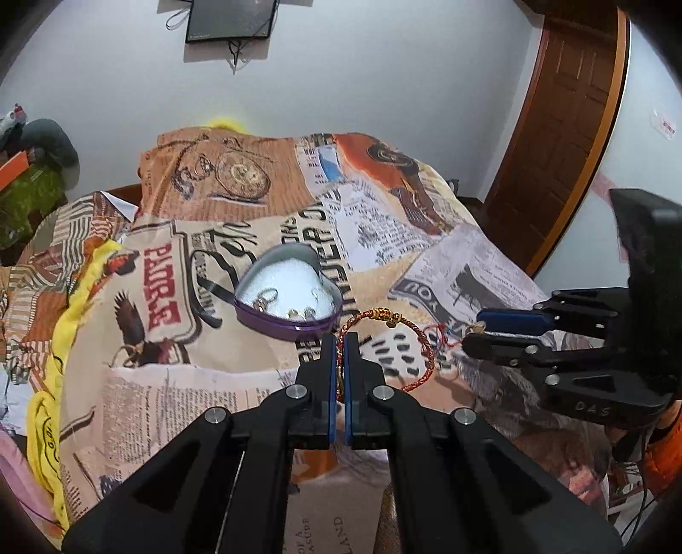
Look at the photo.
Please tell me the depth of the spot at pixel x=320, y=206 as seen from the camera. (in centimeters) Estimated at 39.0 cm.
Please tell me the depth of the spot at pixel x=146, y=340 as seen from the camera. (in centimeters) Estimated at 18.6 cm.
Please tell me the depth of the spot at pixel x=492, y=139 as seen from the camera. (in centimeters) Estimated at 167.6 cm.
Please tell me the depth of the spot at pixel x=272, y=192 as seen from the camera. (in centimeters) Estimated at 53.4 cm.
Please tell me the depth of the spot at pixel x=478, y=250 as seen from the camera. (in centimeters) Estimated at 39.7 cm.
